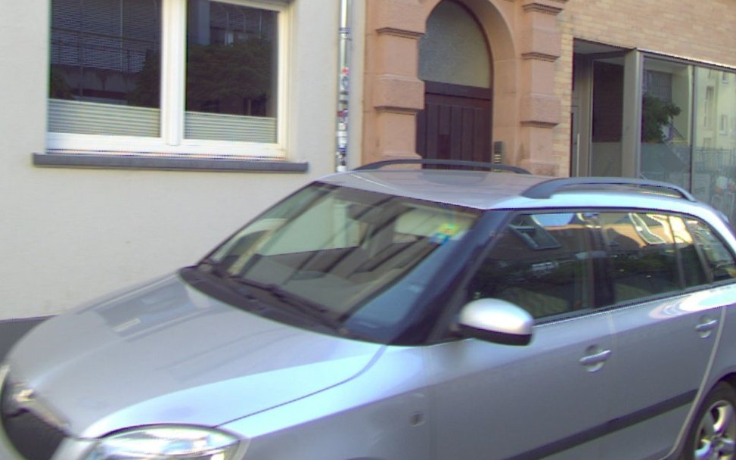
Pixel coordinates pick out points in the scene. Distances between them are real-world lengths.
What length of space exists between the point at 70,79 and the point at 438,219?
9481 millimetres

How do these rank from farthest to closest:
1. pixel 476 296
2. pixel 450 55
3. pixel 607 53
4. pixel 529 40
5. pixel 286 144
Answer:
pixel 607 53 → pixel 450 55 → pixel 529 40 → pixel 286 144 → pixel 476 296

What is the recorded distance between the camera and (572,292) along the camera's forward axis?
3.30 m

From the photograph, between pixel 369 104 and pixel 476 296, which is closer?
pixel 476 296

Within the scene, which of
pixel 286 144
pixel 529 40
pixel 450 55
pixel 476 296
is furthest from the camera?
pixel 450 55

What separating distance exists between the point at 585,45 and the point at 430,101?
3076 millimetres

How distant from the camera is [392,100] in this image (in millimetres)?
6792

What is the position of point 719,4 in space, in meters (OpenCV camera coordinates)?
(4.71, -2.97, 10.75)

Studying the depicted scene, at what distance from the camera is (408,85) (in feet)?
22.4

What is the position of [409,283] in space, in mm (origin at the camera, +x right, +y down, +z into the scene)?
(208, 268, 4065)

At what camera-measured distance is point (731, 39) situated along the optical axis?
36.0 ft

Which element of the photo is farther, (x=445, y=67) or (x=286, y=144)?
(x=445, y=67)

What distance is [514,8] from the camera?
7.93 meters

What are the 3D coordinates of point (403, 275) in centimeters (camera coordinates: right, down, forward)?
(18, 24, 416)

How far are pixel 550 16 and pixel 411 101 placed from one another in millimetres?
2446

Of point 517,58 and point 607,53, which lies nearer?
point 517,58

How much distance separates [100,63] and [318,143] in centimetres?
573

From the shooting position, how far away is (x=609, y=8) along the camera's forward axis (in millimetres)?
9097

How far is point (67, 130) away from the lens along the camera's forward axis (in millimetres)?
5270

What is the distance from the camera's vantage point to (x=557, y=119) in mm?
8575

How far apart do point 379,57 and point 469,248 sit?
4.21 m

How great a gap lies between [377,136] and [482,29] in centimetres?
209

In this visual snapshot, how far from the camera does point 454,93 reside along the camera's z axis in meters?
7.98
